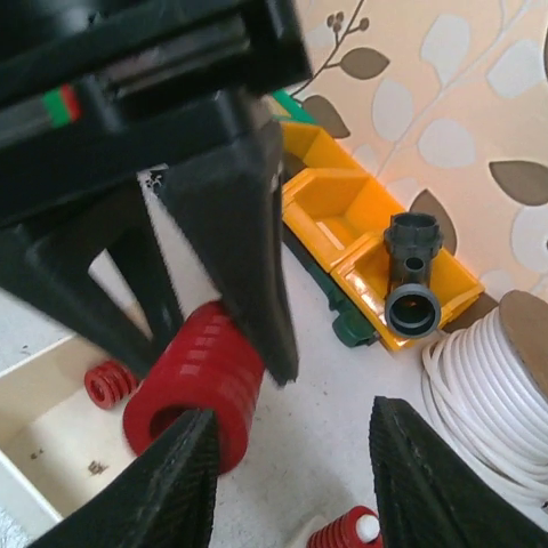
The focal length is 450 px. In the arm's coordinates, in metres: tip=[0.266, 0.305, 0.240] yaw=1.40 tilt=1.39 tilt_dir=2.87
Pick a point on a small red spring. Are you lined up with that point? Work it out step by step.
Small red spring: at (104, 383)
Where the gripper would land if it went straight down: below the picture
Error right in the picture: about -0.036 m
Error up in the picture: about 0.132 m
Picture right, in the arm's axes = (cos(yaw), sin(yaw)) = (cos(1.40), sin(1.40)) = (0.170, 0.985)
Picture up, in the arm's axes = (-sin(yaw), cos(yaw)) = (-0.985, 0.170)
Move = error right * picture right + error up * picture up = -0.036 * (0.170, 0.985) + 0.132 * (-0.985, 0.170) = (-0.136, -0.013) m
Target = tip + move = (0.266, 0.305) + (-0.136, -0.013) = (0.130, 0.292) m
Length of the move = sqrt((-0.136)^2 + (-0.013)^2) = 0.137 m
Lined up (within 0.02 m)? 0.137 >= 0.02, so no
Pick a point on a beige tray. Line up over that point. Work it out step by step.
Beige tray: at (1, 428)
Where the gripper would land if it went straight down: below the picture
Error right in the picture: about -0.080 m
Error up in the picture: about 0.089 m
Picture right, in the arm's axes = (cos(yaw), sin(yaw)) = (cos(1.40), sin(1.40)) = (0.170, 0.985)
Picture up, in the arm's axes = (-sin(yaw), cos(yaw)) = (-0.985, 0.170)
Move = error right * picture right + error up * picture up = -0.080 * (0.170, 0.985) + 0.089 * (-0.985, 0.170) = (-0.101, -0.064) m
Target = tip + move = (0.266, 0.305) + (-0.101, -0.064) = (0.165, 0.241) m
Length of the move = sqrt((-0.101)^2 + (-0.064)^2) = 0.120 m
Lined up already (within 0.02 m)? 0.120 >= 0.02, so no
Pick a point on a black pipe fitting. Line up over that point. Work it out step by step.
Black pipe fitting: at (414, 268)
Where the gripper would land if it went straight down: below the picture
Error right in the picture: about 0.221 m
Error up in the picture: about 0.327 m
Picture right, in the arm's axes = (cos(yaw), sin(yaw)) = (cos(1.40), sin(1.40)) = (0.170, 0.985)
Picture up, in the arm's axes = (-sin(yaw), cos(yaw)) = (-0.985, 0.170)
Move = error right * picture right + error up * picture up = 0.221 * (0.170, 0.985) + 0.327 * (-0.985, 0.170) = (-0.285, 0.273) m
Target = tip + move = (0.266, 0.305) + (-0.285, 0.273) = (-0.019, 0.578) m
Length of the move = sqrt((-0.285)^2 + 0.273^2) = 0.395 m
Lined up already (within 0.02 m)? 0.395 >= 0.02, so no
